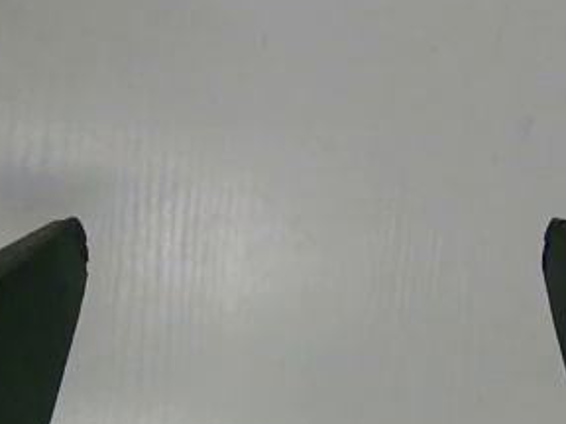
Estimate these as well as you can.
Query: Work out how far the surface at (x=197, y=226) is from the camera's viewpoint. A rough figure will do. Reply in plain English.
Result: 278 millimetres, roughly.
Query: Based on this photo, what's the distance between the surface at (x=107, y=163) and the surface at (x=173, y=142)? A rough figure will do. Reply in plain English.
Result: Somewhere around 25 millimetres.
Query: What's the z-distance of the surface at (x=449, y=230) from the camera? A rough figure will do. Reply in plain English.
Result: Depth: 332 millimetres.
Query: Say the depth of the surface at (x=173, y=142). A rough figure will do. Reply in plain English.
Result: Estimated at 272 millimetres.
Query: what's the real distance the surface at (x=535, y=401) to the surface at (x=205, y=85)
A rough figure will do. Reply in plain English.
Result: About 214 millimetres, straight-line.
